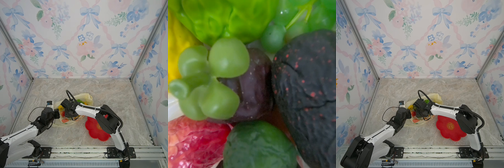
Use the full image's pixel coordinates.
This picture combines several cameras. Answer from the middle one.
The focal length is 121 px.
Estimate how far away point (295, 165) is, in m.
0.074
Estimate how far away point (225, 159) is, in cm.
7.3
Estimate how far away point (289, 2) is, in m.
0.083
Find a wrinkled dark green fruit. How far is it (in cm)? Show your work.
Location: (258, 139)
Edges: (223, 163), (297, 163)
Span in pixels = 297 - 223 = 74 px
Actual span ≈ 4.5 cm
Depth = focal length * actual span / span in pixels = 121 * 4.5 / 74 = 7.4 cm
